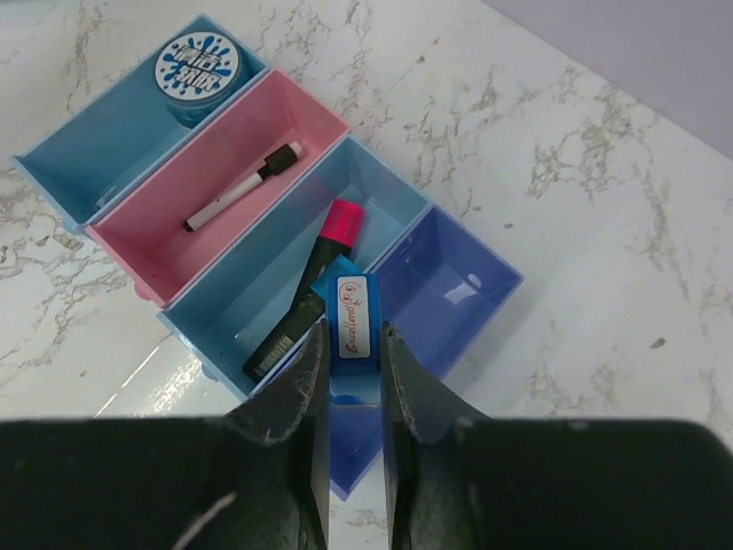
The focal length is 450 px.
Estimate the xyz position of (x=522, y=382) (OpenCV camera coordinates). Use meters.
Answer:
(0.116, 0.078, 0.327)

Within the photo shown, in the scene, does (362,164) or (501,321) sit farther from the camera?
(501,321)

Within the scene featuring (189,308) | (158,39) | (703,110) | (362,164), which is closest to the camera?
(189,308)

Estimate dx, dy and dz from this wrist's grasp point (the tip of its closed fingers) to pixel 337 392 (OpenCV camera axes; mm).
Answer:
(-7, 19, 6)

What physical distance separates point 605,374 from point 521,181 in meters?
0.163

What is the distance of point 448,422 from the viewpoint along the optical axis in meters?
0.074

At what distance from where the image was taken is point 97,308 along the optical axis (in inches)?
13.32

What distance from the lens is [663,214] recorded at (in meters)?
0.361

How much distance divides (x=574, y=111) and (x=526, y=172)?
7.6 centimetres

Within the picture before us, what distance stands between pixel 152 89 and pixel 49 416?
249 mm

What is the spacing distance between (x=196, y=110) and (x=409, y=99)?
0.180 m

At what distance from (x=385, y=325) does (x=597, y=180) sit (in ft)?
1.007

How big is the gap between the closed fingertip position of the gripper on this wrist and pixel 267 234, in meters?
0.172

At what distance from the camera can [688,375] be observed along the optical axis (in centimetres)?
32.9

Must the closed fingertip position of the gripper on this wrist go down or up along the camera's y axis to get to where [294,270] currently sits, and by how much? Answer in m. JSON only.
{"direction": "up", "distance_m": 0.025}

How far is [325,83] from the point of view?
390 millimetres

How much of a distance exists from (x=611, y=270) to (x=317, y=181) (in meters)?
0.237

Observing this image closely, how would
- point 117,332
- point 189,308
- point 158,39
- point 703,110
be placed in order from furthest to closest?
point 158,39 → point 703,110 → point 117,332 → point 189,308

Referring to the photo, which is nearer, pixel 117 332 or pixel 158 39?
pixel 117 332

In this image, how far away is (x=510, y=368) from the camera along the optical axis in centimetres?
32.9

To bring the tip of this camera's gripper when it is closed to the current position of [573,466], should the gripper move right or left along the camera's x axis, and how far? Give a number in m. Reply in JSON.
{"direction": "right", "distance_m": 0.017}

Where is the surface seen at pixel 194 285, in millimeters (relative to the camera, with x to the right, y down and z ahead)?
(-102, 6, 268)

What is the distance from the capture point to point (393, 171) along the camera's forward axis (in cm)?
28.8

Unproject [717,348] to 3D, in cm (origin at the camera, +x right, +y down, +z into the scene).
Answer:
(26.6, 5.5, 33.4)

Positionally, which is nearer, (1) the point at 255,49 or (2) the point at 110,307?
(2) the point at 110,307

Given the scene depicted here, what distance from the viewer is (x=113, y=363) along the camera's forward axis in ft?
1.076

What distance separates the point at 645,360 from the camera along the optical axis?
1.087ft
